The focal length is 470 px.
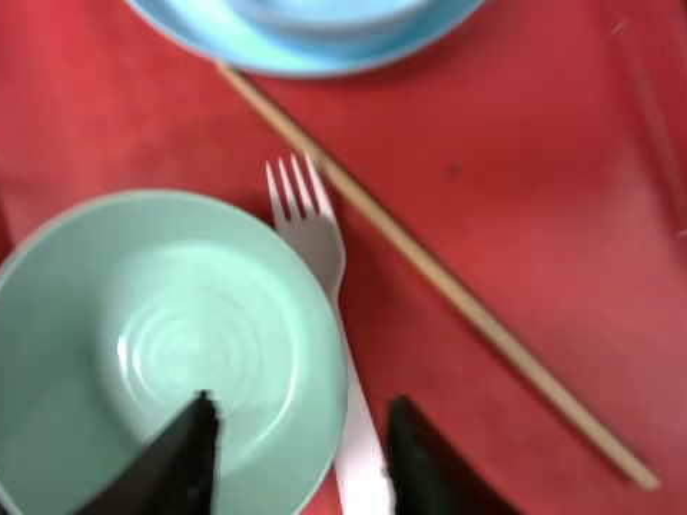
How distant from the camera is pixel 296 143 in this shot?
7.49 inches

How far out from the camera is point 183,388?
0.601ft

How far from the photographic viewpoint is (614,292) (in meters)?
0.198

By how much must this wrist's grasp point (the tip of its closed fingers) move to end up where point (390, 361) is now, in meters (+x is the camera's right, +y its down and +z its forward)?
(0.028, 0.008, 0.096)

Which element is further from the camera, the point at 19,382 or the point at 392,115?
the point at 392,115

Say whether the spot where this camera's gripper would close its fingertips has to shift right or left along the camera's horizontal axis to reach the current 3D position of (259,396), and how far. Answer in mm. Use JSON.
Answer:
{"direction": "left", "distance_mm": 24}

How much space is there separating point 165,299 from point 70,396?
0.052 meters

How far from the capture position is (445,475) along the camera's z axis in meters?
0.064

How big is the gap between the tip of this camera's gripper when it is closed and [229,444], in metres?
0.103

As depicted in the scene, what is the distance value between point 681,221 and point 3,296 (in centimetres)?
25.9

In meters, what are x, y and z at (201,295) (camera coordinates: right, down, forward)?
(-0.058, 0.015, 0.183)

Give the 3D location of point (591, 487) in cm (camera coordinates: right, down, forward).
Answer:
(9.9, 9.2, 19.4)

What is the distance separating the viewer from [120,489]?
5.8 cm

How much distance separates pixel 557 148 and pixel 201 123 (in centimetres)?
14.8

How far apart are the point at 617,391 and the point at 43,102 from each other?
0.267 m

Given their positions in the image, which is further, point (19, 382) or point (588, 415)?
point (588, 415)

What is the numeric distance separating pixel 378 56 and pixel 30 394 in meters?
0.179

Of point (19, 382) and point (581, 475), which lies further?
point (581, 475)

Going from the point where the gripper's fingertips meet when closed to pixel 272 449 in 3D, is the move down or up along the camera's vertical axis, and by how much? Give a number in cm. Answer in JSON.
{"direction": "down", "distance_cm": 4.1}

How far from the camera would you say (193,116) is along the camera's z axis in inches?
7.47

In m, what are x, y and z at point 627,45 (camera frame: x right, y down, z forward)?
(0.116, -0.088, 0.201)

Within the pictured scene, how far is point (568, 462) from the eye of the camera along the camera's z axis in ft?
0.636

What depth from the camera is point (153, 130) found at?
7.42 inches

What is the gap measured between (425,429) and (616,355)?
0.503 feet

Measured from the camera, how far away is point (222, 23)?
0.603ft
